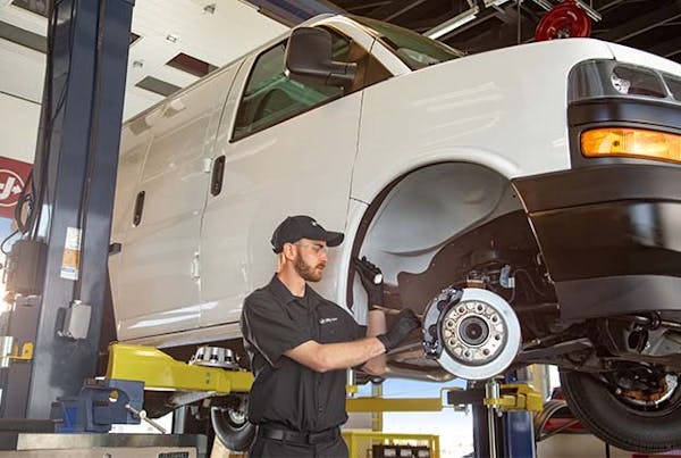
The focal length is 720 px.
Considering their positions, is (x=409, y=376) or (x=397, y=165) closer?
(x=397, y=165)

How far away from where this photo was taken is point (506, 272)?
245 centimetres

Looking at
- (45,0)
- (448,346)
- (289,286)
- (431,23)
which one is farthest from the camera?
(431,23)

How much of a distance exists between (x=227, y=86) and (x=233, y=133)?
40 centimetres

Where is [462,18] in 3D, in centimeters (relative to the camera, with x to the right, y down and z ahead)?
(106, -183, 626)

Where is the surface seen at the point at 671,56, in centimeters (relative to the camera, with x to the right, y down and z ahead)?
(380, -198, 827)

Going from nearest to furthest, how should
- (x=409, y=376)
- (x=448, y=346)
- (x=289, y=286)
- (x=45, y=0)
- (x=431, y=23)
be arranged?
(x=448, y=346) → (x=289, y=286) → (x=409, y=376) → (x=45, y=0) → (x=431, y=23)

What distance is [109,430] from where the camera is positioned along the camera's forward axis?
2686mm

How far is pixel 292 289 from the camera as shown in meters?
2.78

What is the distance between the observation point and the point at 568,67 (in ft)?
7.28

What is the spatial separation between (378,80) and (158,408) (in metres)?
2.17

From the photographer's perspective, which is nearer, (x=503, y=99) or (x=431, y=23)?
(x=503, y=99)

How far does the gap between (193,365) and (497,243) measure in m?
1.41

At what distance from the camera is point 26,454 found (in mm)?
2119

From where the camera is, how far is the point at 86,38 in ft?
10.8

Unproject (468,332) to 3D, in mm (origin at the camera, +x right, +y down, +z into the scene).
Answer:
(393, 318, 2219)

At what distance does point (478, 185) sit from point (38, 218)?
1.87 meters

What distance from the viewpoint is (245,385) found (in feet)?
10.9

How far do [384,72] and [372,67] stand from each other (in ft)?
0.22

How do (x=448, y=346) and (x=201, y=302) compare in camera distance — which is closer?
(x=448, y=346)

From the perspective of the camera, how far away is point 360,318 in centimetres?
275

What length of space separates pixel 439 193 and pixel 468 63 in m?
0.52

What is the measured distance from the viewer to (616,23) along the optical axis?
7965 millimetres
